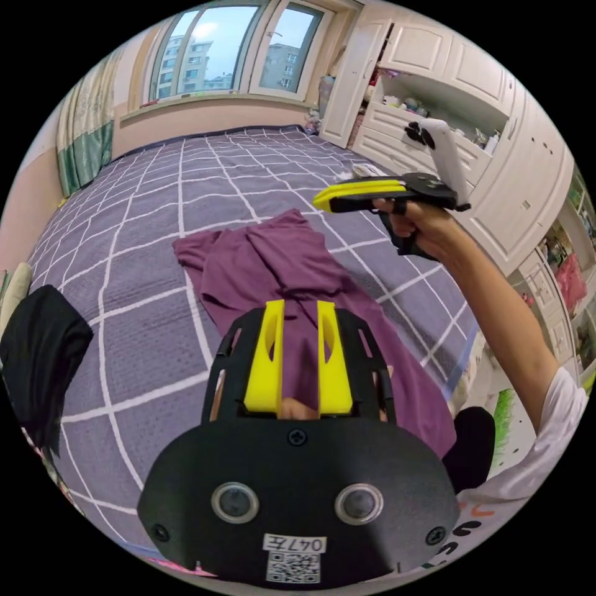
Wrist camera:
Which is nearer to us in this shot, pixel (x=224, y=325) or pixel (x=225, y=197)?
pixel (x=224, y=325)
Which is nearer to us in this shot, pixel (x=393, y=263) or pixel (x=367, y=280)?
pixel (x=367, y=280)
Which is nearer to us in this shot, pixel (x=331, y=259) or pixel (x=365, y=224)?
pixel (x=331, y=259)
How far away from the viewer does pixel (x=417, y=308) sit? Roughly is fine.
roughly 37 centimeters
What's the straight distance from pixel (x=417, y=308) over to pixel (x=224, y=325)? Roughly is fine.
roughly 42 centimeters
